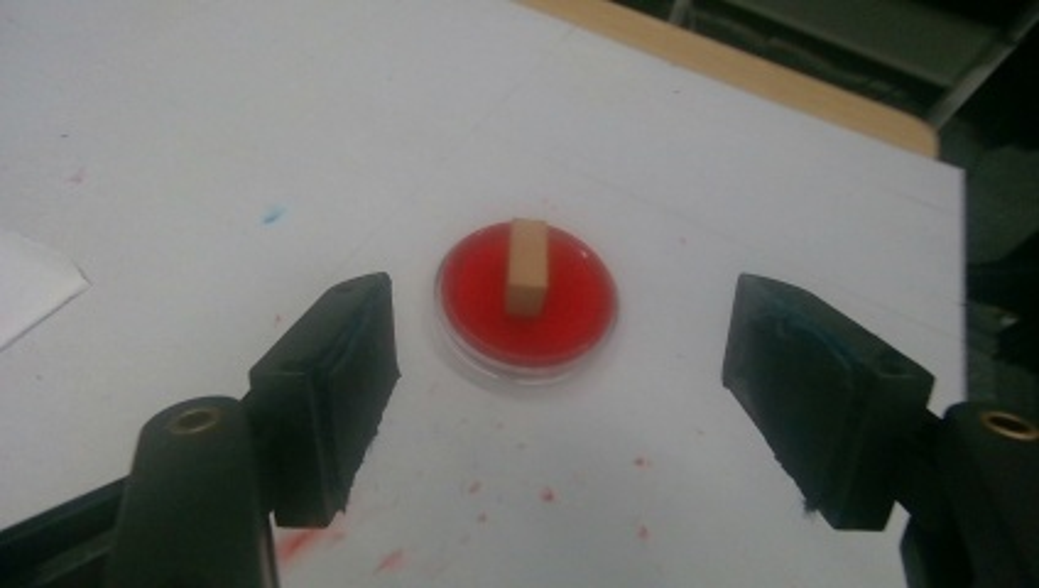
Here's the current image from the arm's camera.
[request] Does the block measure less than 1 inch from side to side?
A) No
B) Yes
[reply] B
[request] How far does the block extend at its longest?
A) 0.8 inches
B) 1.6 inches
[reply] B
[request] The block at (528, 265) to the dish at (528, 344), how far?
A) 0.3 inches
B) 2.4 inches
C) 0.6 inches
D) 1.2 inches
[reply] D
